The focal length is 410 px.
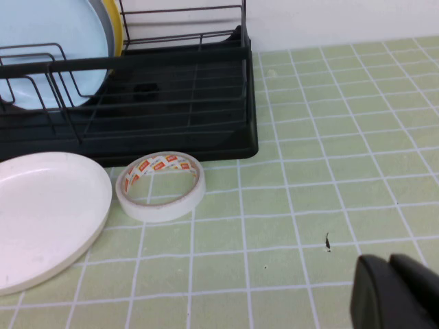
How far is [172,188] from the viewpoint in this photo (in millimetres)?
437

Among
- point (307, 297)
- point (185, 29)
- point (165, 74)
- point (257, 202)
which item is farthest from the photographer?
point (185, 29)

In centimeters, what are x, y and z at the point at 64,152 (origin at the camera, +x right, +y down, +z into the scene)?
(-17.1, -2.3, 46.6)

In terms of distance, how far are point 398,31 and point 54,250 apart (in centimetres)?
58.4

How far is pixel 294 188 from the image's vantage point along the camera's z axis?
42.8cm

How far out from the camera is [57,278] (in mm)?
366

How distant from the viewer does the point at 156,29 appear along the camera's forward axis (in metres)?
0.68

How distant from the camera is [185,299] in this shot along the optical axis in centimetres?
34.3

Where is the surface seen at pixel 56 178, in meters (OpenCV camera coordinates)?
(-0.175, 0.005, 0.455)

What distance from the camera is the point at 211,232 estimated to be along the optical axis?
0.39 meters

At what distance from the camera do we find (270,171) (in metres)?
0.45

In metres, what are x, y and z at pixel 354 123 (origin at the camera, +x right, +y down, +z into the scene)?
(0.163, -0.060, 0.500)

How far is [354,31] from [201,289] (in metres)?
0.49

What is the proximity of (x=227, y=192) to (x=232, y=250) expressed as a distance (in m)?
0.07

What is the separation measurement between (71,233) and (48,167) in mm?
107

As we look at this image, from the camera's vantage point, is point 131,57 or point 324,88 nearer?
point 131,57

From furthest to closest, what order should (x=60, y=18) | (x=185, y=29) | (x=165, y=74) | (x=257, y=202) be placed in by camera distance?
(x=185, y=29)
(x=165, y=74)
(x=60, y=18)
(x=257, y=202)

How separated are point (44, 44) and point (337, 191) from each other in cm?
38.4

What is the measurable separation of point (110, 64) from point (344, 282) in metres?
0.28

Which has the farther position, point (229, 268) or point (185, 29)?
point (185, 29)

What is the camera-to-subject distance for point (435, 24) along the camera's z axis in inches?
25.42

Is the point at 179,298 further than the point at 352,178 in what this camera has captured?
No

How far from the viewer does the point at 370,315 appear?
0.10 metres
